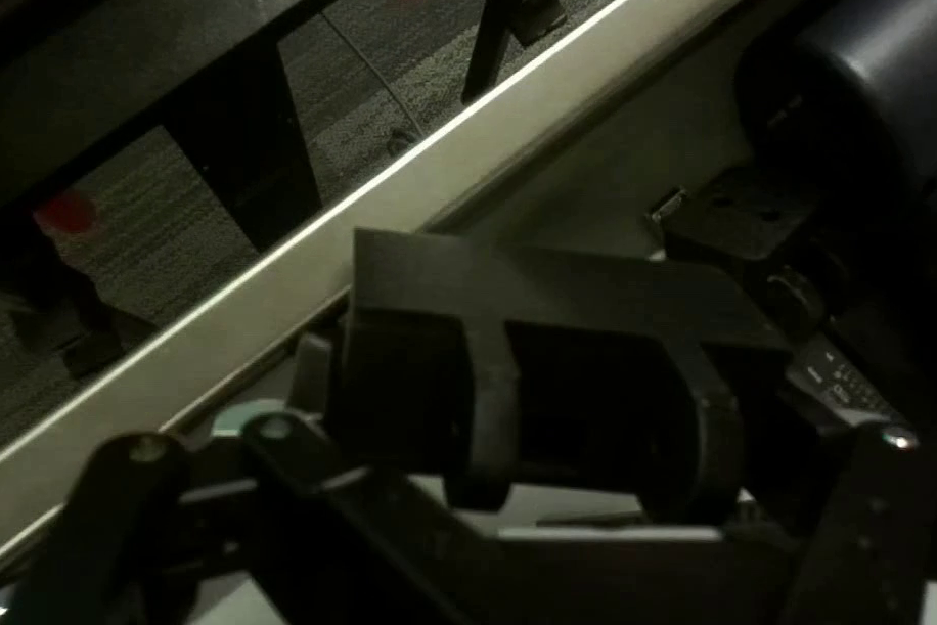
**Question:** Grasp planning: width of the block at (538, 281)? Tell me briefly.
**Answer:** 4.5 cm wide.

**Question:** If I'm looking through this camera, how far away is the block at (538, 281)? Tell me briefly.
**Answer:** Roughly 13.8 cm from the viewpoint.

